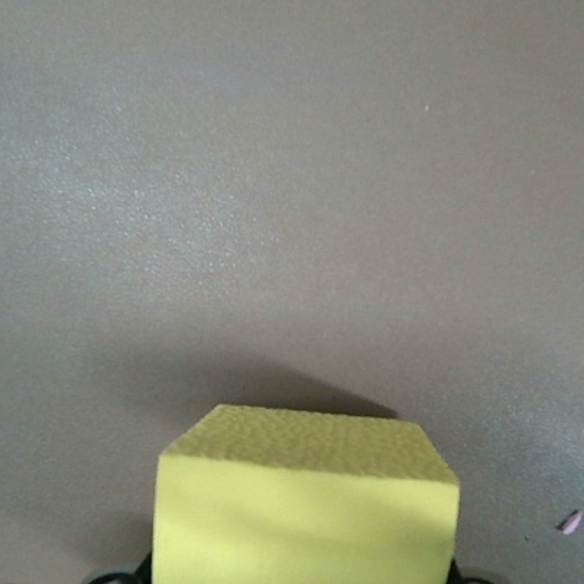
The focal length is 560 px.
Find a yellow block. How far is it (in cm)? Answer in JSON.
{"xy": [304, 548], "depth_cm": 11.1}
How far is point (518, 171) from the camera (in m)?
0.174
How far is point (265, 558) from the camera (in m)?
0.111
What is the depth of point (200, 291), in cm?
16.8
